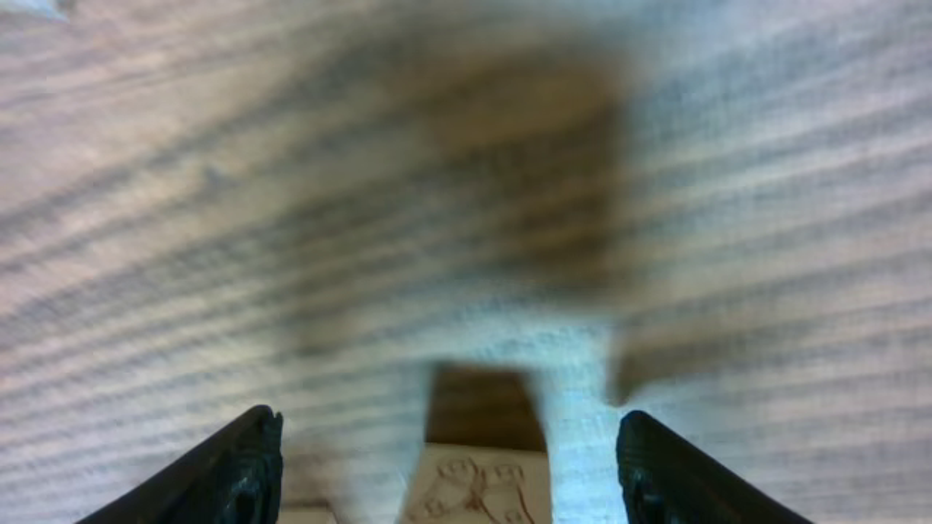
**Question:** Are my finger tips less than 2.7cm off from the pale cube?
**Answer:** Yep

